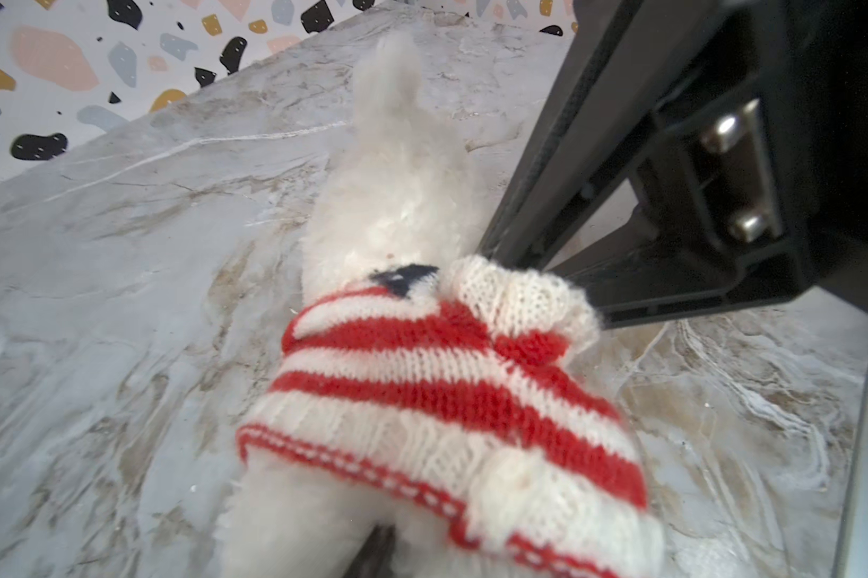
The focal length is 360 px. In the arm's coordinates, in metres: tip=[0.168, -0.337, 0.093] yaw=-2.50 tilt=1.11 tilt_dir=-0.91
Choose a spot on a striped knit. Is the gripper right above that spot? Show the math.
Striped knit: pixel (422, 397)
Going straight down, the gripper lands at: (470, 541)
Gap right in the picture ≈ -0.007 m
Gap up in the picture ≈ 0.017 m
Picture right, in the arm's axes = (cos(yaw), sin(yaw)) = (cos(-2.50), sin(-2.50)) = (-0.801, -0.598)
Picture up, in the arm's axes = (-sin(yaw), cos(yaw)) = (0.598, -0.801)
Move = gap right · picture right + gap up · picture up = -0.007 · (-0.801, -0.598) + 0.017 · (0.598, -0.801) = (0.016, -0.009) m
Goal = tip + move = (0.168, -0.337) + (0.016, -0.009) = (0.184, -0.346) m
Distance to move = √(0.016² + (-0.009)²) = 0.018 m
Lined up (within 0.02 m)? 0.018 < 0.02, so yes
